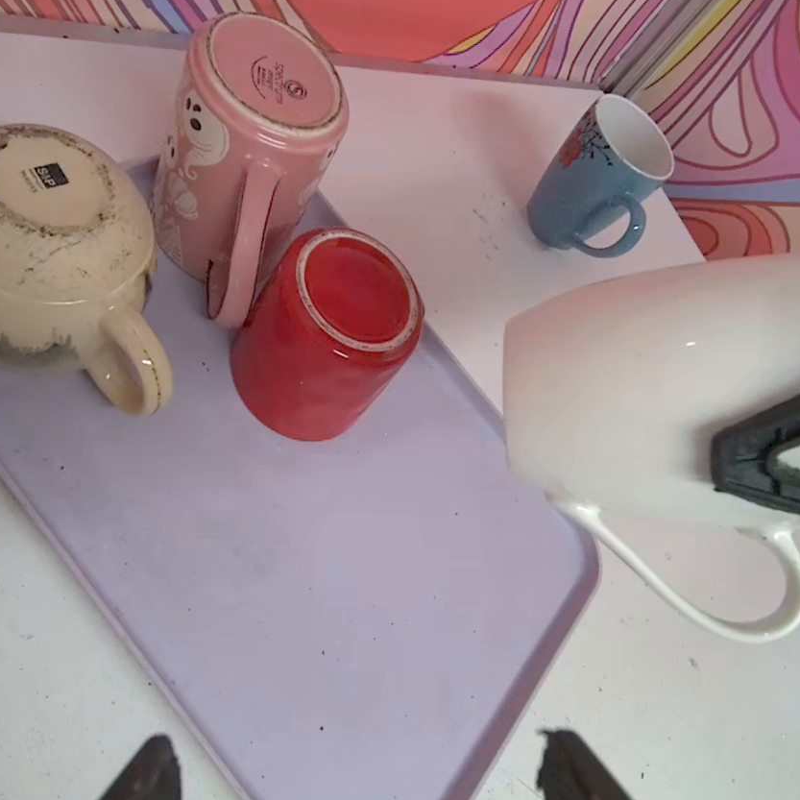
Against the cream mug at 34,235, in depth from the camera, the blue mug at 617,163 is farther.
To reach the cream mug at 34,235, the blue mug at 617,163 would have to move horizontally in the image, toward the left.
